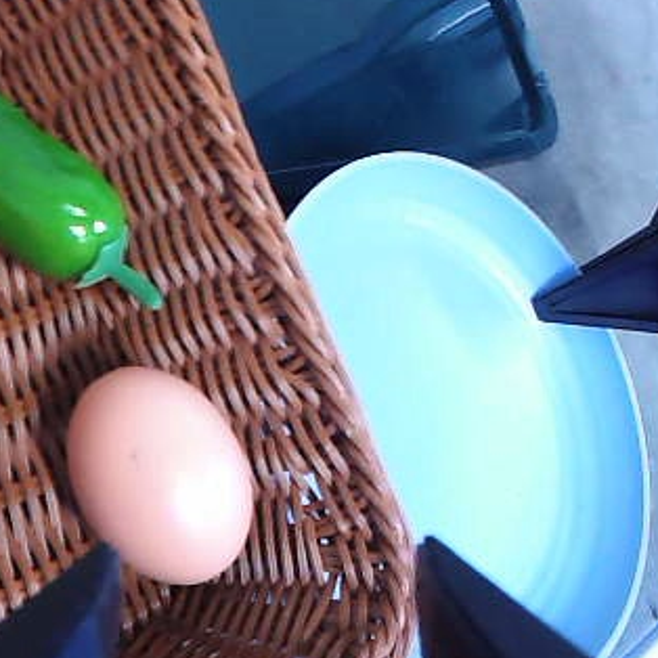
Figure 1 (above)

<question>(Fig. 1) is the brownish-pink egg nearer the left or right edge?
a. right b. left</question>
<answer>b</answer>
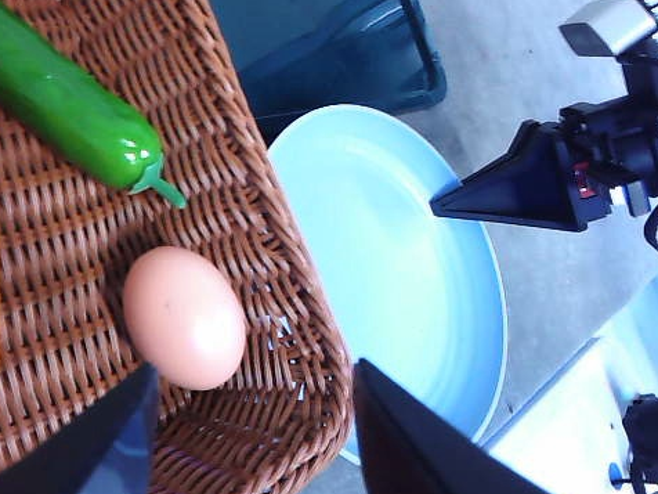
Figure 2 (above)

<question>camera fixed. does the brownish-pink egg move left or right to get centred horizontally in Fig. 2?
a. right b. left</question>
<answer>a</answer>
